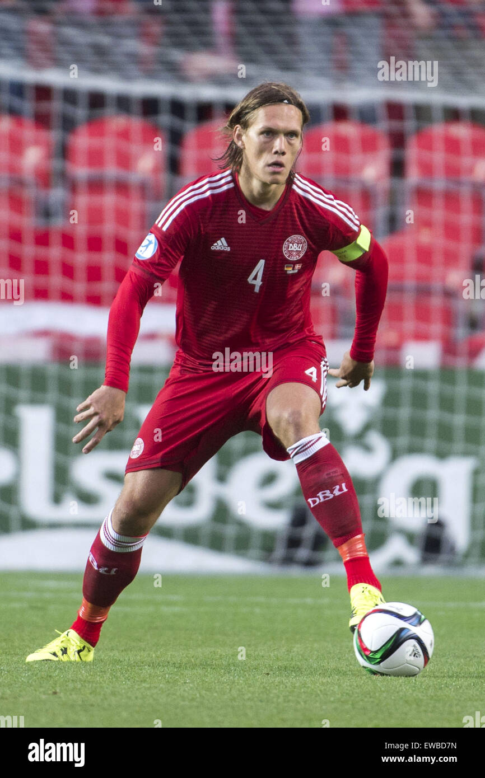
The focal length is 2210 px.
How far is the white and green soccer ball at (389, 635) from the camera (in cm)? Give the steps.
Endpoints: (353, 639), (434, 639)
True span ≈ 25.1 cm
Span in the image = 434 − 353 = 81 px
Depth = focal length × true span / span in the image = 2210 × 25.1 / 81 = 684.8 cm
